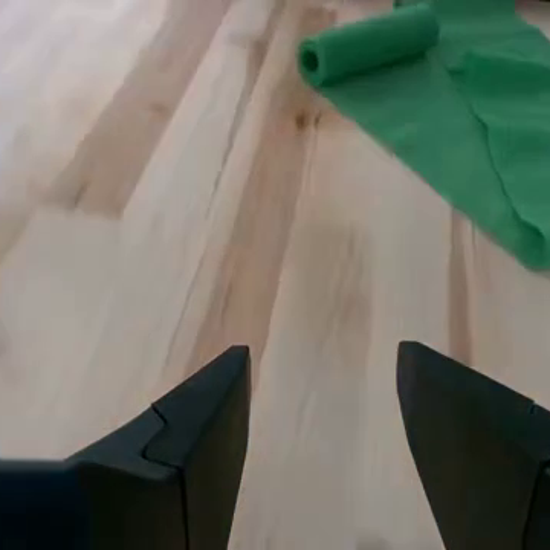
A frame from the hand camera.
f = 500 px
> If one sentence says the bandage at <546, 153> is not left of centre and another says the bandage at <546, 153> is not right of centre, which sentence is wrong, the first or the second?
The second
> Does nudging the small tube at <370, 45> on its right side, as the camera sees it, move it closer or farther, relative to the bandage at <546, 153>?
Farther
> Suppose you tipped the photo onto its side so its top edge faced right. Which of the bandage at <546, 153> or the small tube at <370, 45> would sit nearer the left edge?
The bandage
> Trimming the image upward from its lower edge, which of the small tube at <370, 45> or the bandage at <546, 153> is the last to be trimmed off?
The small tube
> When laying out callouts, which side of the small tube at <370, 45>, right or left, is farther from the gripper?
Right
